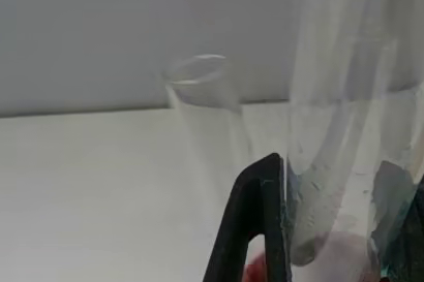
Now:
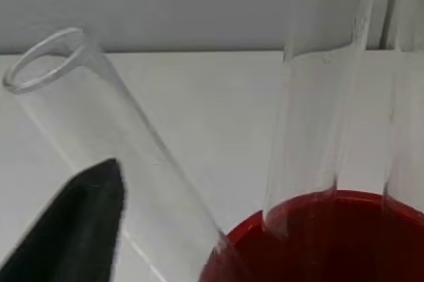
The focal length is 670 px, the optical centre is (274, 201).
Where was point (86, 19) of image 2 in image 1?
[118, 82]
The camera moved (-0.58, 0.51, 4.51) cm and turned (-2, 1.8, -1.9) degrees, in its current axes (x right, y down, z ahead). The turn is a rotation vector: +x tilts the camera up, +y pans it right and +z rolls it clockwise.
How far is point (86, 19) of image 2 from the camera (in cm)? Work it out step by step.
In image 1: (118, 82)
Lens distortion: small
With the camera's turn undone = (118, 82) rotated by (2, -1.8, 1.9) degrees = (99, 51)
Shift in y = 51 - 19 = 32 px
Pixels from centre = 51 - 201 = -150 px
Depth = (focal length × move down - pixels from centre × move ahead) / shift = (670 × 0.51 - (-150) × 4.51) / 32 = (341.7 - (-676.5)) / 32 = 1018.2 / 32 = 31.8 cm
